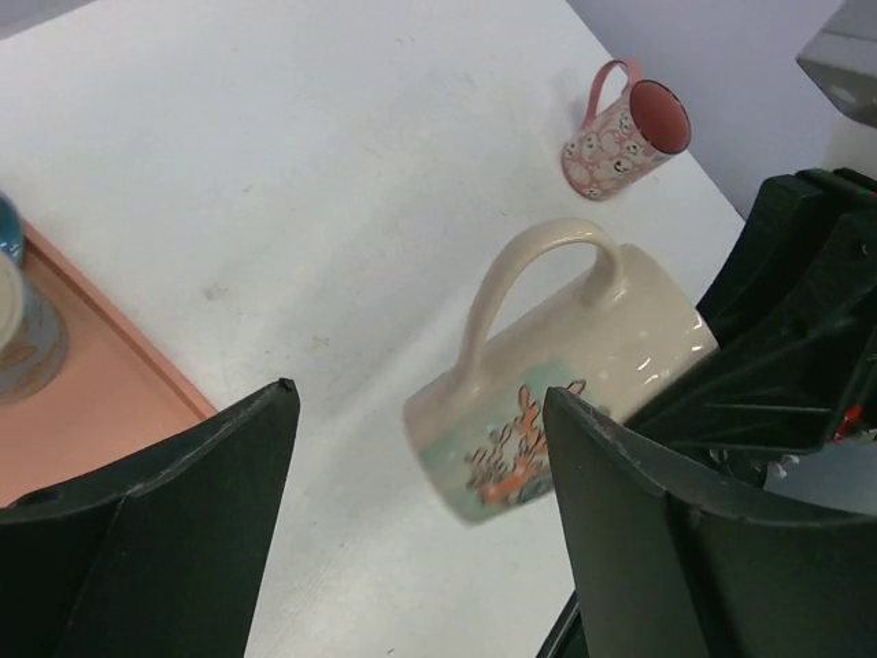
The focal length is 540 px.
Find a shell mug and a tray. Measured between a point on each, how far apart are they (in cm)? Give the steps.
Shell mug: at (617, 335), depth ≈ 22.9 cm
Tray: at (117, 398), depth ≈ 39.3 cm
Offset in the image plane ≈ 31.5 cm
Depth offset = 39.3 - 22.9 = 16.4 cm
Straight-line distance = √(offset in the image plane² + depth offset²) = √(31.5² + 16.4²) = 35.5 cm
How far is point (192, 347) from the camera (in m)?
0.43
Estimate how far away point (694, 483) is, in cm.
8.1
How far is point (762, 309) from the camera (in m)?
0.22
